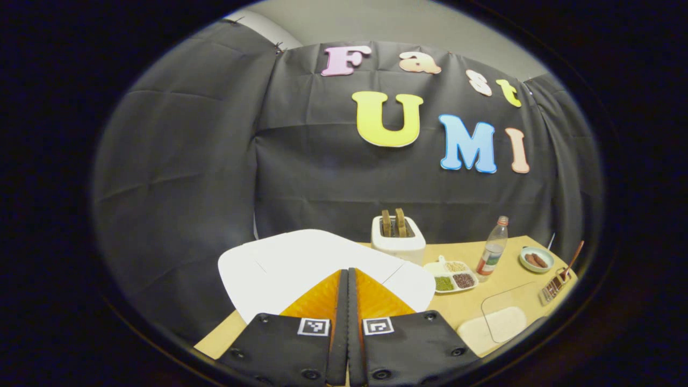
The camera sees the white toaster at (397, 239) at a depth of 0.389 m.
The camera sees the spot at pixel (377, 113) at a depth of 0.732 m.
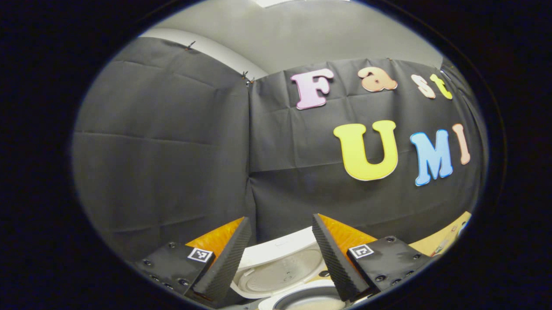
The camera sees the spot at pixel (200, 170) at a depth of 0.600 m.
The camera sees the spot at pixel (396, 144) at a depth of 0.538 m.
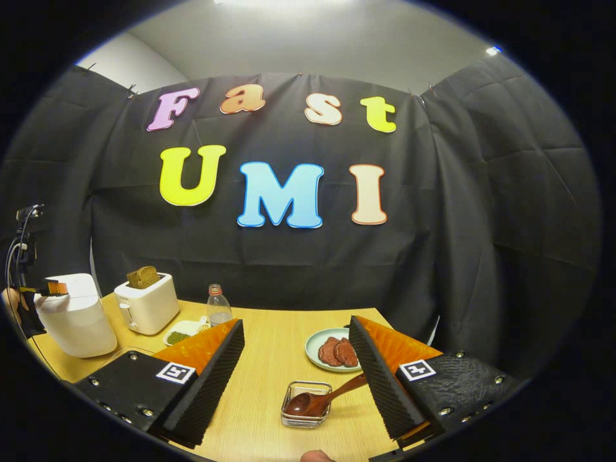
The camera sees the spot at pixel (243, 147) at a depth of 0.886 m.
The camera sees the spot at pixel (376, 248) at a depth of 0.923 m.
